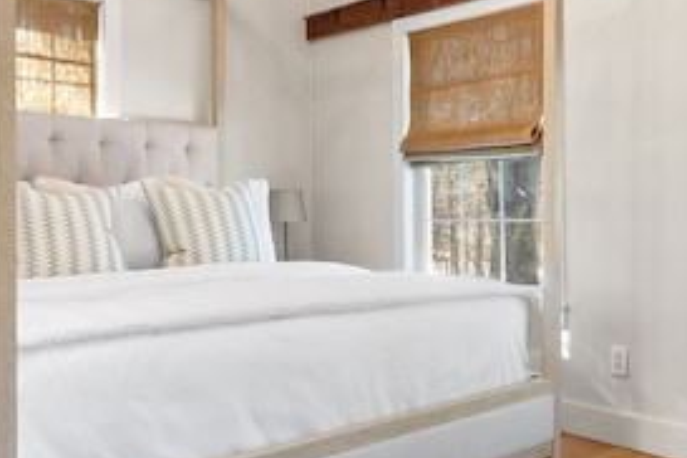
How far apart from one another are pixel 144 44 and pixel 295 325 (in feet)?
8.17

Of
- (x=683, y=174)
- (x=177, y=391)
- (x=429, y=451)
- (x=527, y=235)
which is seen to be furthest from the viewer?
(x=527, y=235)

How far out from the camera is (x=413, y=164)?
4368mm

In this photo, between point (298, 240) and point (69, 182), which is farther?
point (298, 240)

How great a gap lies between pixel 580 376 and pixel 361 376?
1.62 meters

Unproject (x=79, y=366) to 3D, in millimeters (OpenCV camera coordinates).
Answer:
(-548, 282, 1793)

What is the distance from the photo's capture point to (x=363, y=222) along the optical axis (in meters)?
4.59

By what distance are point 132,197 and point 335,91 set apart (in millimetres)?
1579

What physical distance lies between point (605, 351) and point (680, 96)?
3.56ft

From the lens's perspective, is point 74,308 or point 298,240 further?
point 298,240

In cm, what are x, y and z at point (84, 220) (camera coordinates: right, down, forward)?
(-95, -4, 314)

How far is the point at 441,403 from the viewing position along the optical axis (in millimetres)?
2528

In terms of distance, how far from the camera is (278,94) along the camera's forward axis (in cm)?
477

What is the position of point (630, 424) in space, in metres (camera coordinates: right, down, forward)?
(1.16, 0.78, 3.41)

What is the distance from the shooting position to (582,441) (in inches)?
139

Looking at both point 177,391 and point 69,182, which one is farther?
point 69,182

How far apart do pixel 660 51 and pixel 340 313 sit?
181cm

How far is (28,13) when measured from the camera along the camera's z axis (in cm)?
387

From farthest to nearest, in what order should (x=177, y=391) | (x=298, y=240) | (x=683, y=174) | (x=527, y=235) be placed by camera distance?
(x=298, y=240) > (x=527, y=235) > (x=683, y=174) > (x=177, y=391)

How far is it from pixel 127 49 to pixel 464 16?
1.67m

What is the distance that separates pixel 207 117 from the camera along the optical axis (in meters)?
4.46

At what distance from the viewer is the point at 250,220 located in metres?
3.61

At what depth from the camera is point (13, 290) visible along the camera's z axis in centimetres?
161
